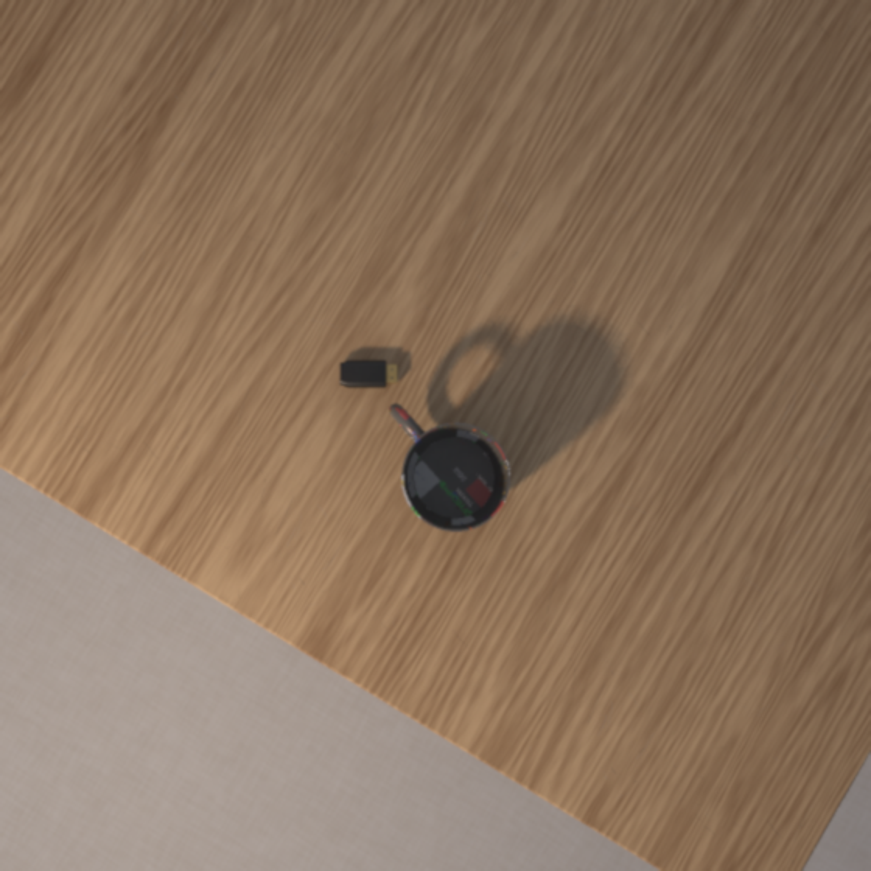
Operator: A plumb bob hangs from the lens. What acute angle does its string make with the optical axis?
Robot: 3°
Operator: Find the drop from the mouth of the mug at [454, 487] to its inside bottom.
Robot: 0.061 m
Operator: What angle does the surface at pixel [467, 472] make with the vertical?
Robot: 90°
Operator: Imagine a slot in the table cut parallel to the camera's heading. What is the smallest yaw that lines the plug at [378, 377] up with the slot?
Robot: 89°
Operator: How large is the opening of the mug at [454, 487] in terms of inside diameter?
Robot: 0.072 m
